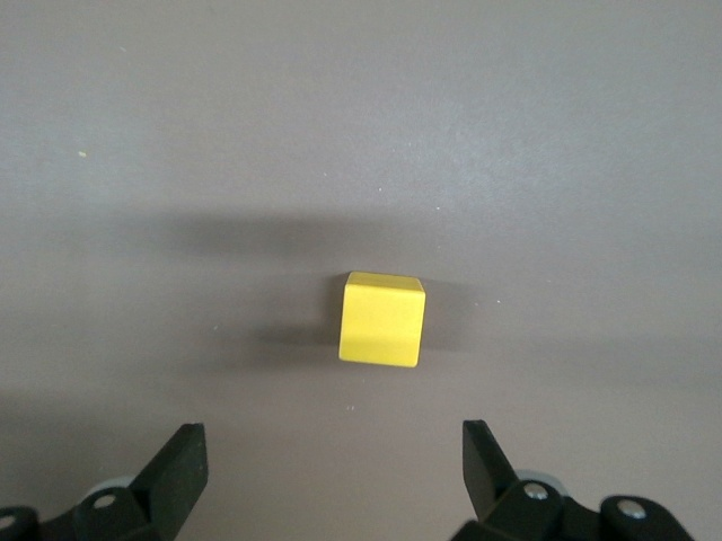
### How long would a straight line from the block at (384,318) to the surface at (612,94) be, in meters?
approx. 0.215 meters

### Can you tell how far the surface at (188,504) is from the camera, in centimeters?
approx. 13.4 centimeters

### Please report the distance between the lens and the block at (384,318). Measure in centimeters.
approx. 27.1 centimeters

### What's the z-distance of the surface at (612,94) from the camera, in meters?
approx. 0.291 meters

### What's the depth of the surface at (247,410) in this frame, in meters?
approx. 0.338 meters

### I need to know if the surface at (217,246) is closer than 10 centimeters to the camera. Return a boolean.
false

